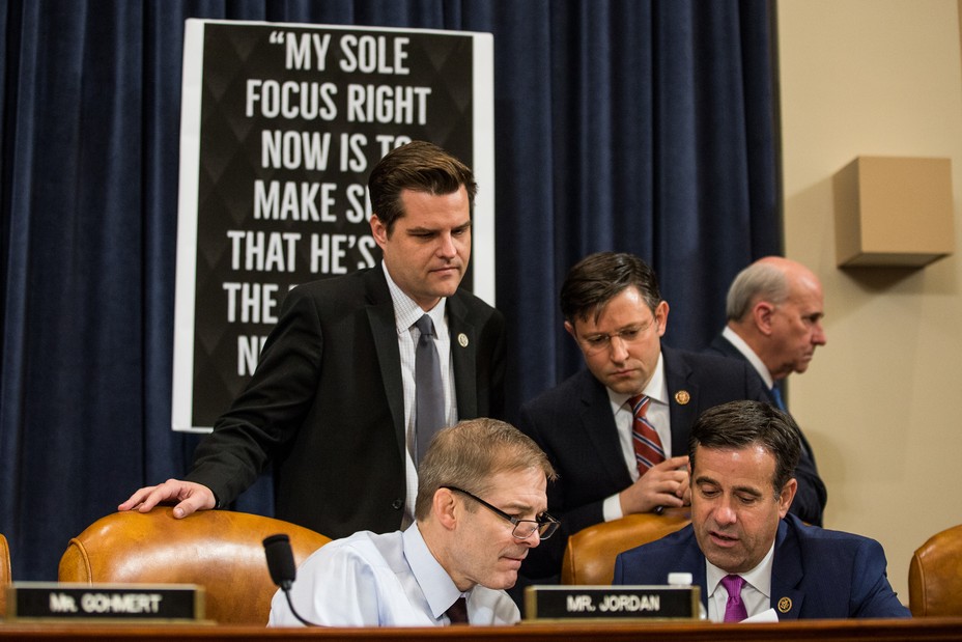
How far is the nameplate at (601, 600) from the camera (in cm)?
154.4
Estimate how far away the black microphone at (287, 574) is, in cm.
160.0
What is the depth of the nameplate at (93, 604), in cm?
146.9
